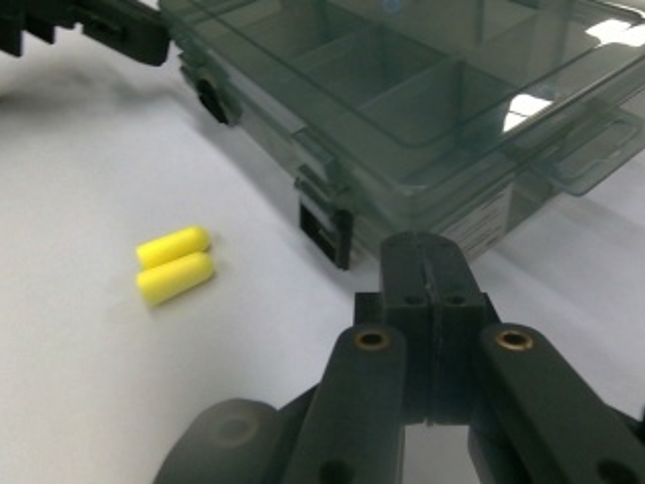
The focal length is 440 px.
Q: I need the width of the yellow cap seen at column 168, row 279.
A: 1 centimetre
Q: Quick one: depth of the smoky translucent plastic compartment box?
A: 13 centimetres
